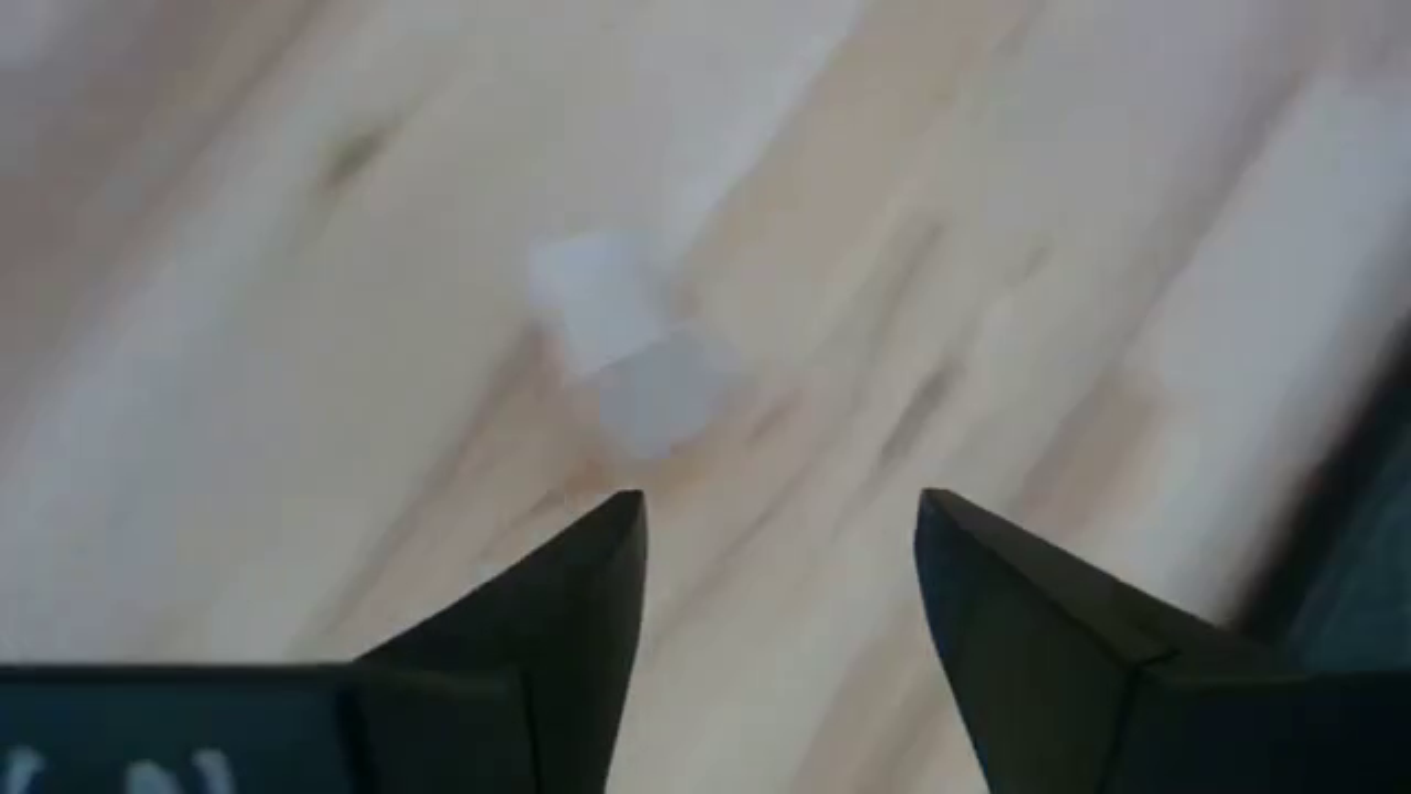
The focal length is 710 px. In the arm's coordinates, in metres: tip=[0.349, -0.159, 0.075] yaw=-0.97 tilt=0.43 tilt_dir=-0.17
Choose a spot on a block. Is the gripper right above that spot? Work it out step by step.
Block: pixel (629, 351)
Going straight down, the gripper lands at: (661, 454)
Gap right in the picture ≈ -0.009 m
Gap up in the picture ≈ 0.026 m
Picture right, in the arm's axes = (cos(yaw), sin(yaw)) = (cos(-0.97), sin(-0.97)) = (0.565, -0.825)
Picture up, in the arm's axes = (-sin(yaw), cos(yaw)) = (0.825, 0.565)
Move = gap right * picture right + gap up * picture up = -0.009 * (0.565, -0.825) + 0.026 * (0.825, 0.565) = (0.016, 0.022) m
Target = tip + move = (0.349, -0.159) + (0.016, 0.022) = (0.365, -0.137) m
Length of the move = sqrt(0.016^2 + 0.022^2) = 0.027 m
Lined up (within 0.02 m)? 0.027 >= 0.02, so no
